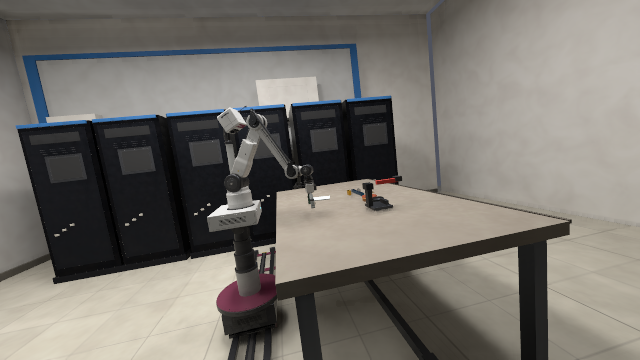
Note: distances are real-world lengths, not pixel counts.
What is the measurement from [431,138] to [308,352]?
546.5cm

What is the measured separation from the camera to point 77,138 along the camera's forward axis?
276.2 centimetres

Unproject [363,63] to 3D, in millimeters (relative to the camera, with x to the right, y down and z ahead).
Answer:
(933, -2499, 4888)

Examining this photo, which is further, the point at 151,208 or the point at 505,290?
the point at 151,208

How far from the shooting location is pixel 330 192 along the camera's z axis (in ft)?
7.798

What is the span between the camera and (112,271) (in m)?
2.961

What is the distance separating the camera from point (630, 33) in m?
2.371

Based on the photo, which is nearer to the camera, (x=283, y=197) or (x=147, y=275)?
(x=283, y=197)

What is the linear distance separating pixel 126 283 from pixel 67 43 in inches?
169.56

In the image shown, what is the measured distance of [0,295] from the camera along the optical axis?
2.723m

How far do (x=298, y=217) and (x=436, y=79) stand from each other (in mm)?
5218

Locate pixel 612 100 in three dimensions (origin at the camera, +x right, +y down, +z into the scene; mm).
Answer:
(3287, -893, 2561)

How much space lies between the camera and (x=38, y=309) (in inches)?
90.59

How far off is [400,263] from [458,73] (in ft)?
16.696

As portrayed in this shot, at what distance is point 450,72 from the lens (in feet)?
15.553

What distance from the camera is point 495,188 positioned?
4106 mm

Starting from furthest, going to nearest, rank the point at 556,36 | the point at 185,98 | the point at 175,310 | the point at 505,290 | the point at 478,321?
the point at 185,98, the point at 556,36, the point at 175,310, the point at 505,290, the point at 478,321

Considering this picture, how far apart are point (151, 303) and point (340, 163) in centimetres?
267.9

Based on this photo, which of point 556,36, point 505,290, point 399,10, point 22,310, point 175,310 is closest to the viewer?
point 505,290

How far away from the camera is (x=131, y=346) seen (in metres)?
1.641

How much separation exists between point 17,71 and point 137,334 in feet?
16.905

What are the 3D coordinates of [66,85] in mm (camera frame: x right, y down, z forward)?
(-4149, -1546, 3729)

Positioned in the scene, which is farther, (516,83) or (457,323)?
(516,83)
